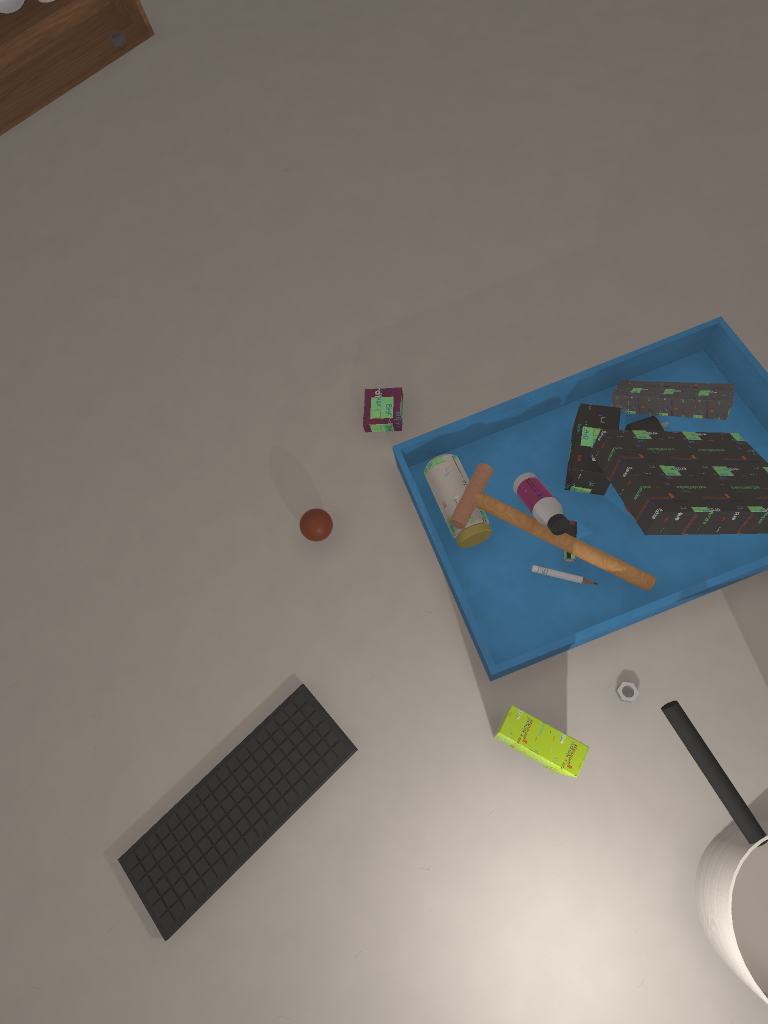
Q1. What's the camera depth reading for the box located at 582,445?
1) 71.1 inches
2) 18.5 inches
3) 36.2 inches
A1. 3

Q2. Distance, the ball located at 316,524 to the box located at 582,445?
1) 2.3 inches
2) 8.9 inches
3) 4.5 inches
4) 17.6 inches
A2. 4

Q3. Depth estimate for the bottle located at 541,503, please.
1) 34.4 inches
2) 53.6 inches
A3. 1

